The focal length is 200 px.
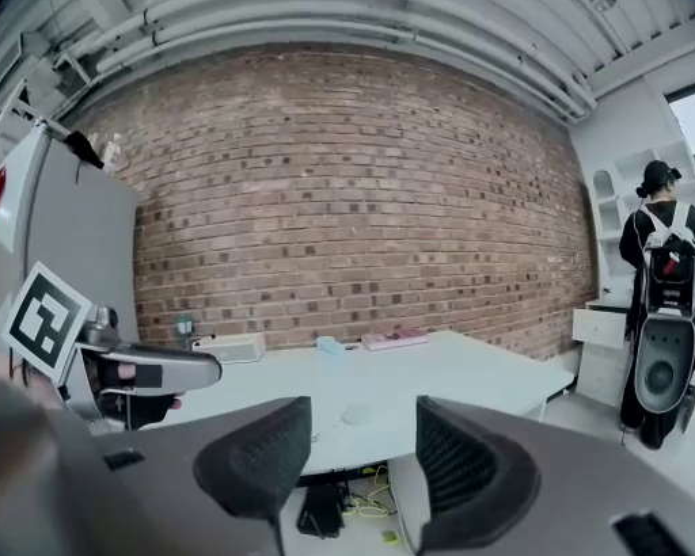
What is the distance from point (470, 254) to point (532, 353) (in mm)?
859

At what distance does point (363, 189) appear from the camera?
886 mm

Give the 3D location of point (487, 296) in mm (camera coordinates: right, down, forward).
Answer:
(752, 86, 959)

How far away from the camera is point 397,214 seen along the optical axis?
90.2cm

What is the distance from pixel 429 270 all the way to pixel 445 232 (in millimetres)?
214

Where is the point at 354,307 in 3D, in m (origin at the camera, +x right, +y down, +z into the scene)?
(0.031, 0.123, 0.859)

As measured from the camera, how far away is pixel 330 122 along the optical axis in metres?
0.881

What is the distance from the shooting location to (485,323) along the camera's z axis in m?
0.950

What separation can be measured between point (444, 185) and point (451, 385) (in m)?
0.945

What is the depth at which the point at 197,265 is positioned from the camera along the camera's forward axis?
77.5 centimetres

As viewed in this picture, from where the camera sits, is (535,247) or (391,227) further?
(535,247)

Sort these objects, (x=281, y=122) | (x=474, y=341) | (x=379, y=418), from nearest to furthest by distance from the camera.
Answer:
(x=379, y=418) < (x=474, y=341) < (x=281, y=122)

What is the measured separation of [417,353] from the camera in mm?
632

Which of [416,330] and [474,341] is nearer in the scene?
[474,341]

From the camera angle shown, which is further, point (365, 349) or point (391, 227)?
point (391, 227)

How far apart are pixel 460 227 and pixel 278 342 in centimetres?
101.9

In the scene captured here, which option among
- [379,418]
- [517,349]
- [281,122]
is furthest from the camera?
[517,349]

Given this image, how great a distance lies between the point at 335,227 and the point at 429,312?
1.886 feet

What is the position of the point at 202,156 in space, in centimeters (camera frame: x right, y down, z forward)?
(-67.1, -57.6, 79.3)

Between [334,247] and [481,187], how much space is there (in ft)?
2.925

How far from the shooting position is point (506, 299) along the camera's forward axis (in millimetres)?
980

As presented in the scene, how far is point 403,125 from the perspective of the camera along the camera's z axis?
933mm

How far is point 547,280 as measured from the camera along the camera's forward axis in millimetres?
1045
